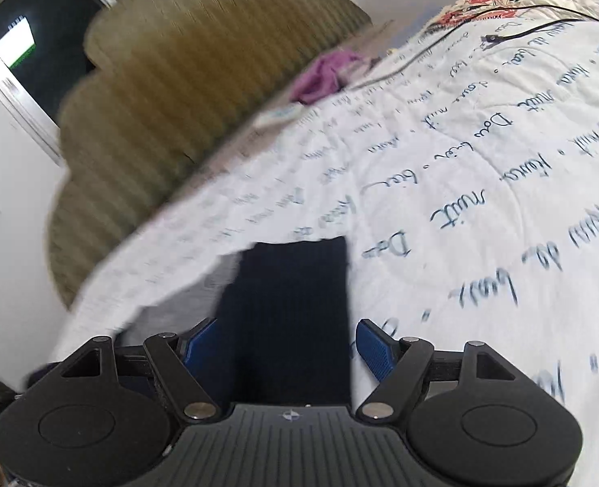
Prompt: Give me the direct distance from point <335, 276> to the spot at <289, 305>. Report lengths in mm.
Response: 37 mm

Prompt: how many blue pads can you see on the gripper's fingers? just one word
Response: two

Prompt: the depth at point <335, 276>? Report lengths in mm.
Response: 204 mm

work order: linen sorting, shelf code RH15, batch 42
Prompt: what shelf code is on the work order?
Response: the shelf code is RH15.

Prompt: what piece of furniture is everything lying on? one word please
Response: bed

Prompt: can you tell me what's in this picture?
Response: a black gripper with blue pads is next to a dark and grey piece of fabric on a bed with a white sheet covered in writing, with a ribbed olive-brown headboard and a purple cloth further back.

